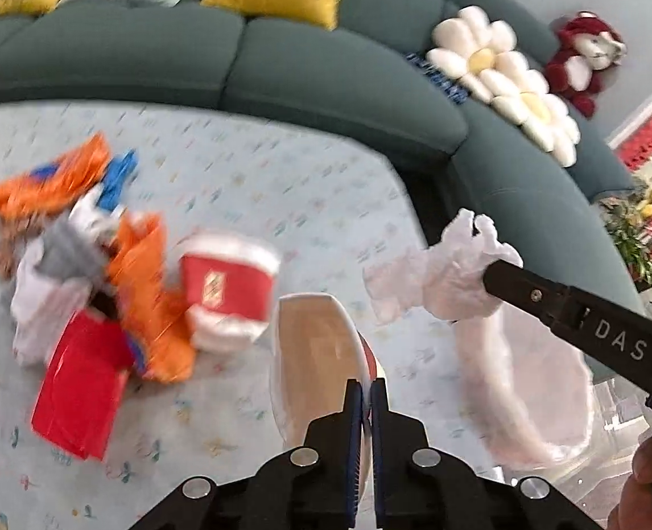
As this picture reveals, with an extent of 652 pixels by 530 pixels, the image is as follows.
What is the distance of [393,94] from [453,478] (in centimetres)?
96.1

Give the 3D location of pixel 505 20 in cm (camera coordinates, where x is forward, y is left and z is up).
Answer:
(116.7, -77.1, 116.4)

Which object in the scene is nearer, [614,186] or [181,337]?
[181,337]

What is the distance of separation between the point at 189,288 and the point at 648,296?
14.636ft

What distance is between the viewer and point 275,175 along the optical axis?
414 mm

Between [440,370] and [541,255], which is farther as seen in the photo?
[541,255]

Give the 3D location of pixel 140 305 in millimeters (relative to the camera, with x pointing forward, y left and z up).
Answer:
(179, 106, -21)

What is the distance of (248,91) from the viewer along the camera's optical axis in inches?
29.24

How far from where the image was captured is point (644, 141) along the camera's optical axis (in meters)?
1.253

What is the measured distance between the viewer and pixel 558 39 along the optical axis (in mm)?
1253

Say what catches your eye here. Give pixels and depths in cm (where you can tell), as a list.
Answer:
- floral tablecloth (251, 179): 39.5 cm
- flat red wrapper (81, 389): 16.6 cm
- red-and-white paper cup (317, 361)
- white-lined trash bin (530, 383): 48.0 cm

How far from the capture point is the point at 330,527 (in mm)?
60

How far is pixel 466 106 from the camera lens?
1.054 meters

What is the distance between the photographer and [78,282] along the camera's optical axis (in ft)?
0.691

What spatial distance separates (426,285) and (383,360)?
15.6cm

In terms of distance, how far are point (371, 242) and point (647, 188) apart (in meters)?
2.446

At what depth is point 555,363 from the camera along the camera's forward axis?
0.448 m

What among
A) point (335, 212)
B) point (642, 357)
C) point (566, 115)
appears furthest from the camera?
point (566, 115)
